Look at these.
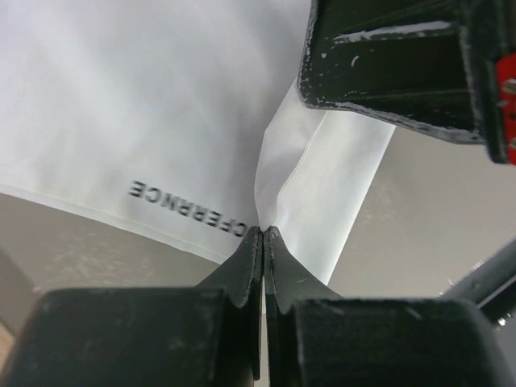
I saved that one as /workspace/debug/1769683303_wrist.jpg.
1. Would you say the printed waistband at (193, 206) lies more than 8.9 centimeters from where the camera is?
yes
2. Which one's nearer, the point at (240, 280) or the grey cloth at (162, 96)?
the point at (240, 280)
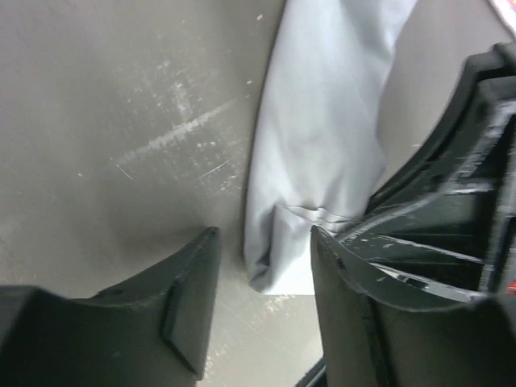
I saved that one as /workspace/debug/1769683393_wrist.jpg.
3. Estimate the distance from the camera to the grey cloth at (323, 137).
17.5 centimeters
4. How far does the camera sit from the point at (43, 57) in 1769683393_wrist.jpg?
10.4 centimeters
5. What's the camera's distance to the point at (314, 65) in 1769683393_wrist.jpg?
16.4 centimeters
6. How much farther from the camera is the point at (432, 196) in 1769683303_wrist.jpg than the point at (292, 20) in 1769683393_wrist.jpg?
3.4 centimeters
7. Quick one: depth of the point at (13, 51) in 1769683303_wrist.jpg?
14.6 centimeters
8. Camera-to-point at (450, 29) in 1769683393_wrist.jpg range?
22.7 centimeters
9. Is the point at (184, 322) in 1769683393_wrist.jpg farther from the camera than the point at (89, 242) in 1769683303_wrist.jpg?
no
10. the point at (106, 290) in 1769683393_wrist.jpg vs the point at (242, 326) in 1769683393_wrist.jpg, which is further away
the point at (242, 326) in 1769683393_wrist.jpg
